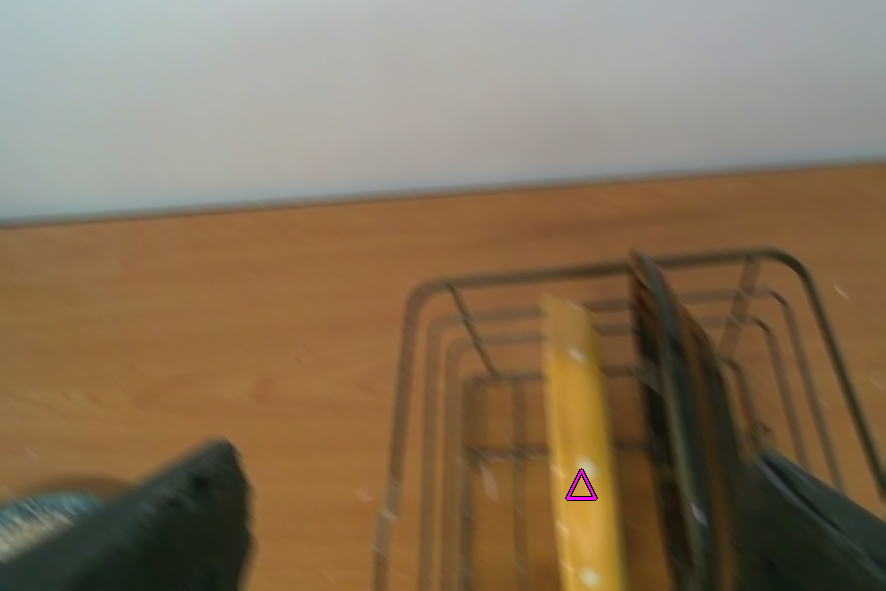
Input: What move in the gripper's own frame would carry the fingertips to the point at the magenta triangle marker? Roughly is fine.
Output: 4 cm right; 13 cm down; 12 cm forward.
